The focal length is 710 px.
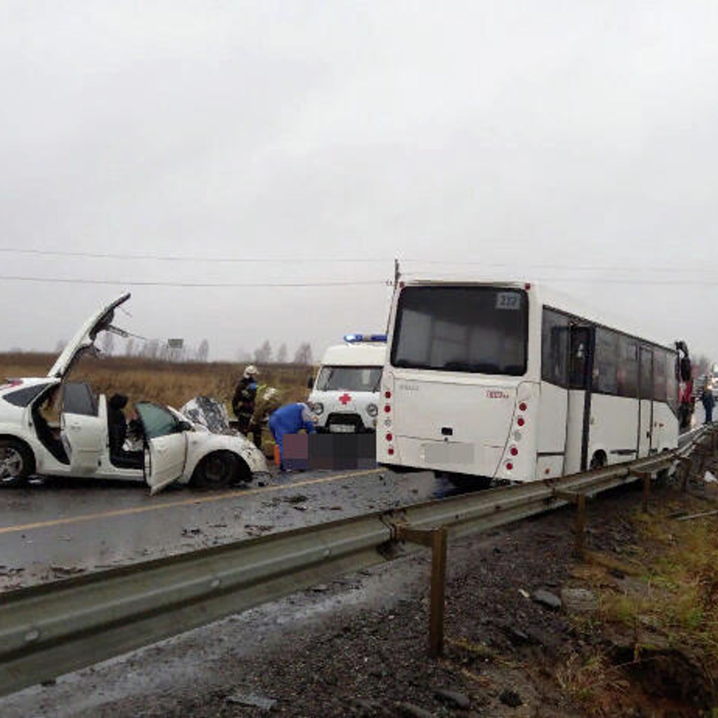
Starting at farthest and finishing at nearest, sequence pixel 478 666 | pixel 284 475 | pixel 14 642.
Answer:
pixel 284 475 → pixel 478 666 → pixel 14 642

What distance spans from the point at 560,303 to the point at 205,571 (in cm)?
727

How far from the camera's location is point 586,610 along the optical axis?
515 centimetres

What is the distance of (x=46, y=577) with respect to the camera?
546 centimetres

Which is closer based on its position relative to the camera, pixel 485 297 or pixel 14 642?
pixel 14 642

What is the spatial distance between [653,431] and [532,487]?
8627mm

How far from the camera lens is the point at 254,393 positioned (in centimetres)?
1385

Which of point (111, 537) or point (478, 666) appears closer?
point (478, 666)

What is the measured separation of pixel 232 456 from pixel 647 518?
19.1 feet

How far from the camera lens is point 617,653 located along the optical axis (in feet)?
14.3

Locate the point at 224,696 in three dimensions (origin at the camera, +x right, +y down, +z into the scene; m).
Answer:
(-0.65, 1.63, 3.42)

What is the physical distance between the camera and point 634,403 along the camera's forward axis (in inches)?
485

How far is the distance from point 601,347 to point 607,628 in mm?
6300

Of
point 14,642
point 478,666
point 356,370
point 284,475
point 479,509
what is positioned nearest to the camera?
point 14,642

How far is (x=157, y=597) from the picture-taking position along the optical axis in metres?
2.69

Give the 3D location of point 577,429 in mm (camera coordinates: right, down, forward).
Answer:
(3019, 974, 9781)

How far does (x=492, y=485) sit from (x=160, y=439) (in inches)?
174

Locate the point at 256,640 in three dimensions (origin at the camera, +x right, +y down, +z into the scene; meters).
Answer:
(-0.61, 1.68, 4.23)

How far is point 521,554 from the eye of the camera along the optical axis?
6.82m

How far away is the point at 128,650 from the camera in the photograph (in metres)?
2.59

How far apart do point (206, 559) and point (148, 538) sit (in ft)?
14.2

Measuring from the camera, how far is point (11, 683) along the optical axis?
7.23 ft

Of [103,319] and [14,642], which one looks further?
[103,319]
